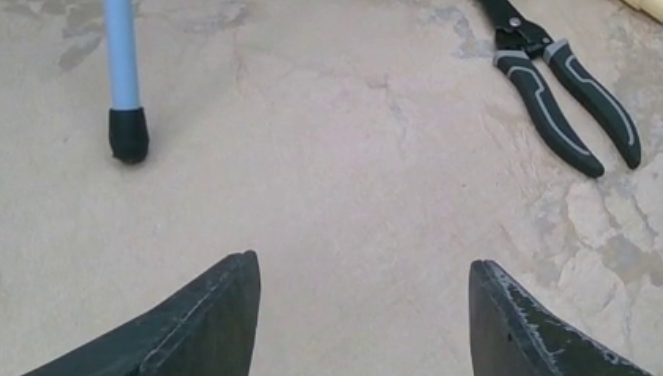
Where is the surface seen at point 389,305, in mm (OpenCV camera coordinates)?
(28, 55, 324)

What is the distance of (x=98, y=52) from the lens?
0.412 meters

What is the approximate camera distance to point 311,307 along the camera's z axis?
12.62 inches

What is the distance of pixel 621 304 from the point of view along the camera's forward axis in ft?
1.091

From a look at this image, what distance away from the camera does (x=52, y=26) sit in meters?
0.423

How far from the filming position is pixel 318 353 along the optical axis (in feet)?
1.010

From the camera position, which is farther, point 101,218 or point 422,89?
point 422,89

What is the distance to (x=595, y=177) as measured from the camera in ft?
1.247

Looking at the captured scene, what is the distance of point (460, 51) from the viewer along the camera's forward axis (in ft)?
1.437

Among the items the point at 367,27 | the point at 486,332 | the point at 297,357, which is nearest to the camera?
the point at 486,332

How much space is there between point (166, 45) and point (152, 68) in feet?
0.073

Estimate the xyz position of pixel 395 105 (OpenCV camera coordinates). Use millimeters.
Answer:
(39, -50, 404)

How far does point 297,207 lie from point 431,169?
0.258 ft

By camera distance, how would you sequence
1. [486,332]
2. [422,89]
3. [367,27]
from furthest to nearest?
[367,27] > [422,89] > [486,332]

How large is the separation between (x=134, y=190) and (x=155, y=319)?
0.257 metres

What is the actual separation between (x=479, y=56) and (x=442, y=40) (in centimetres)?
2.7

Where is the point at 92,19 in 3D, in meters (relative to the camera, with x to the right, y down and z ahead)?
(-0.146, -0.104, 0.428)

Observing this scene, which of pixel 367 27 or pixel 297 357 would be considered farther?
pixel 367 27

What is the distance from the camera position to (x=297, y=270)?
0.332m

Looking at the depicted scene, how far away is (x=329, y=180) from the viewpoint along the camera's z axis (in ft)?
1.201

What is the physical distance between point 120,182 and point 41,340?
0.087 metres

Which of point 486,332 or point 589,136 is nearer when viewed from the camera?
point 486,332

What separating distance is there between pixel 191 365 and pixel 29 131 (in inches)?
12.18
